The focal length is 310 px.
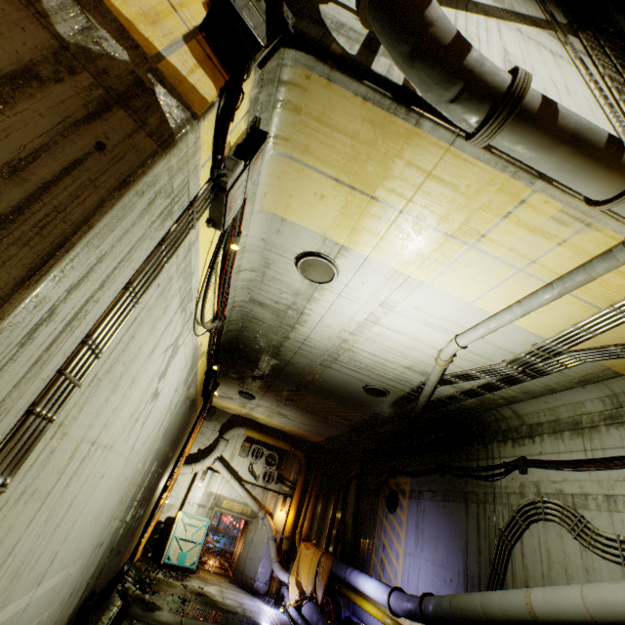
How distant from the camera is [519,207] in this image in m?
3.97

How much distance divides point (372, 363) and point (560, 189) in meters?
5.74

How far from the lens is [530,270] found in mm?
4691

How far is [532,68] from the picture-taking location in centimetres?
535

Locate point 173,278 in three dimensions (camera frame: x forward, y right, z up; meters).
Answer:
(3.10, -1.38, 0.33)

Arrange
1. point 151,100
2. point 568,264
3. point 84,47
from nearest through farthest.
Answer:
1. point 84,47
2. point 151,100
3. point 568,264

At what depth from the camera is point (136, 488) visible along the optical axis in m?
5.85

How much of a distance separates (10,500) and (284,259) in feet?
15.8

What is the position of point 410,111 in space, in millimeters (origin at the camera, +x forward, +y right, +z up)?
(3439, 1080, 2209)

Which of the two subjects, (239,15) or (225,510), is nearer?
(239,15)

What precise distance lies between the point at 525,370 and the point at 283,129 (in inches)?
260

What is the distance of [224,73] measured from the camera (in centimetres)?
252

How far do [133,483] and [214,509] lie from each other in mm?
13126

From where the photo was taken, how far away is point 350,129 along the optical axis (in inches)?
148

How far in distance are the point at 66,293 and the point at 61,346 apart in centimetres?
35

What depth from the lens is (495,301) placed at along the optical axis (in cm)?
539

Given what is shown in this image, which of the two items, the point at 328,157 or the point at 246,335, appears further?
the point at 246,335

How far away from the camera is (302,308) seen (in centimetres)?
721

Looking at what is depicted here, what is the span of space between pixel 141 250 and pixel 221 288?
273 centimetres

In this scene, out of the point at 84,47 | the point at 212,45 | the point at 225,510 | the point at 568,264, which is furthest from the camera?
the point at 225,510

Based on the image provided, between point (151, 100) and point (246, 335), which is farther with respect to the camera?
point (246, 335)

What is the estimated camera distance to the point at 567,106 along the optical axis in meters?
4.94

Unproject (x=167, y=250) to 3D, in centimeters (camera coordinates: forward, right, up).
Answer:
(258, -120, 51)
